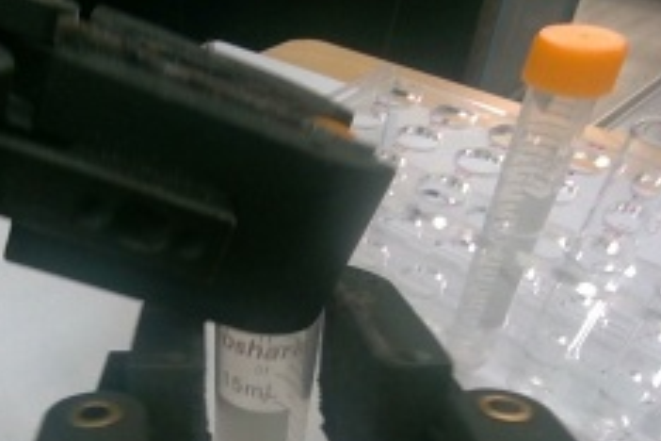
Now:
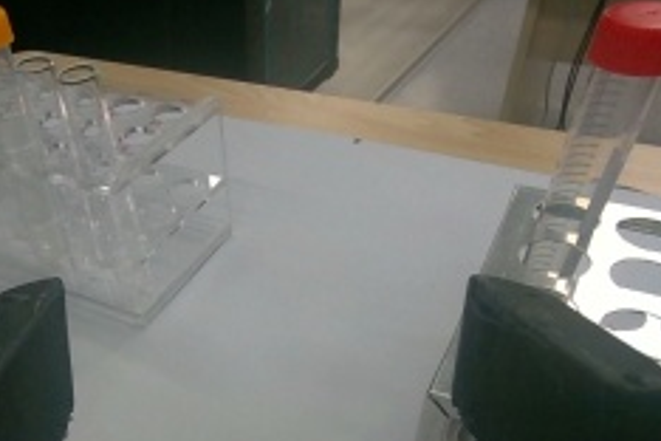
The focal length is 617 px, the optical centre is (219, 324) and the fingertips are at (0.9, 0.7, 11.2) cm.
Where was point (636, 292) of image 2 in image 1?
out of view
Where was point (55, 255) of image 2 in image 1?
[474, 362]
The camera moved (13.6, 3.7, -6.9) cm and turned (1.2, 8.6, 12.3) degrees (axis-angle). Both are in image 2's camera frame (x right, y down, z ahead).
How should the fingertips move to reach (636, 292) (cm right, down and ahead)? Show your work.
In image 1: out of view, so can't triangulate
Depth by eye: about 16.1 cm
Right of the camera = (x - centre x) * depth / focal length = (636 - 219) * 16.1 / 617 = 10.9 cm
Down from the camera = (y - centre y) * depth / focal length = (292 - 324) * 16.1 / 617 = -0.8 cm
From the fingertips = (right, down, depth) - fingertips = (10.9, -0.8, 16.1) - (0.9, 0.7, 11.2) = (10.0, -1.5, 4.9) cm
Would the fingertips close on that exact spot? no
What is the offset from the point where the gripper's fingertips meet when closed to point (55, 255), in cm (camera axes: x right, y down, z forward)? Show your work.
In image 1: (474, 362)
Lens distortion: small
Corrected for the turn = (474, 362) rotated by (-1.2, -8.6, -12.3) degrees = (375, 330)
Shift in x = 375 - 55 = 320 px
Pixels from centre = 375 - 219 = 156 px
Depth = (focal length * move right - pixels from centre * move ahead) / shift = (617 * 13.6 - 156 * (-6.9)) / 320 = (8391.2 - (-1076.4)) / 320 = 9467.6 / 320 = 29.6 cm
Right of the camera = (x - centre x) * depth / focal length = (55 - 219) * 29.6 / 617 = -7.9 cm
Down from the camera = (y - centre y) * depth / focal length = (255 - 324) * 29.6 / 617 = -3.3 cm
From the fingertips = (right, down, depth) - fingertips = (-7.9, -3.3, 29.6) - (0.9, 0.7, 11.2) = (-8.8, -4.0, 18.4) cm
Would the fingertips close on that exact spot? no
